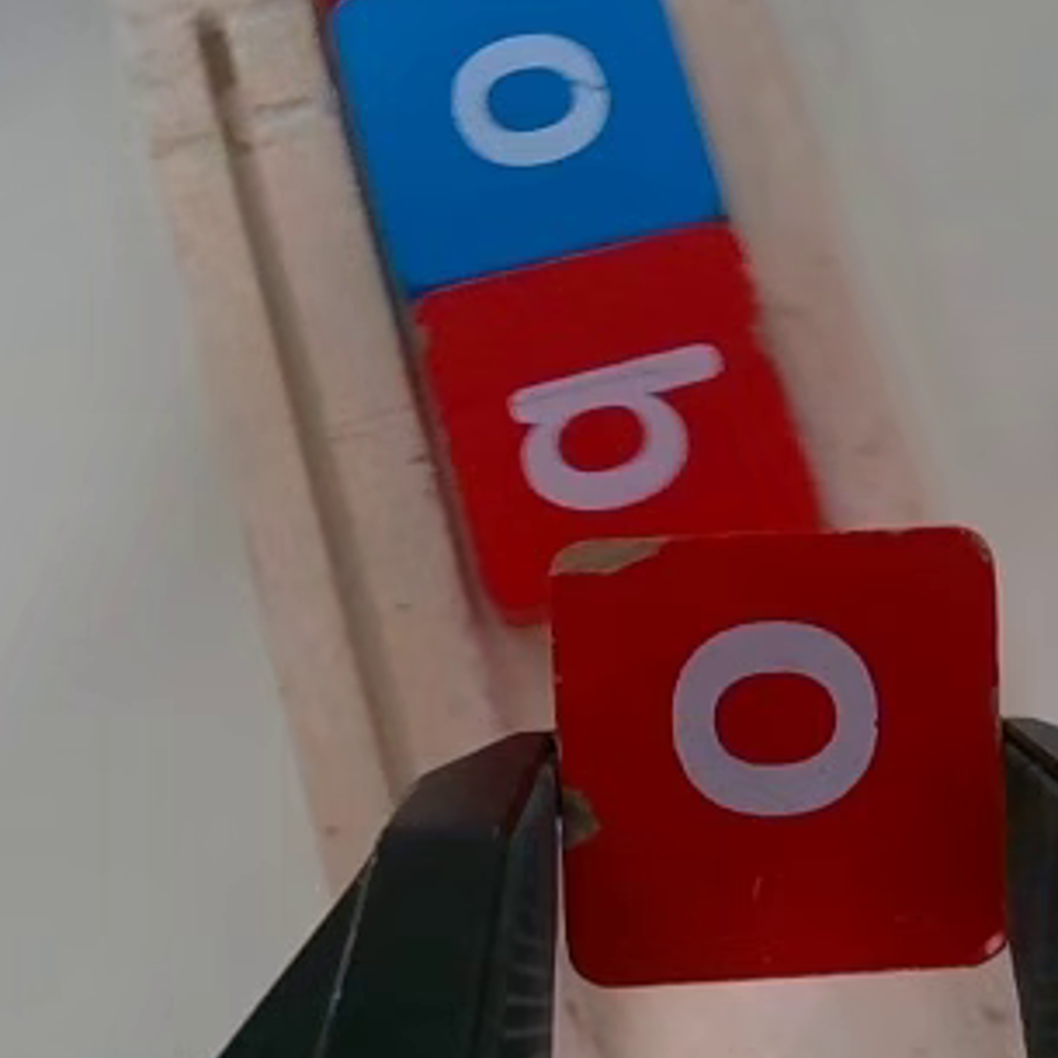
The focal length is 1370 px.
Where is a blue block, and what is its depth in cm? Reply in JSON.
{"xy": [515, 88], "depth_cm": 12.9}
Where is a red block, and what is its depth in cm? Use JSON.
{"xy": [778, 702], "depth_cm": 9.6}
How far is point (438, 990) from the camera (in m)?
0.068
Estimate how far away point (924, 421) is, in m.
0.140
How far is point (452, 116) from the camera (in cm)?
12.8
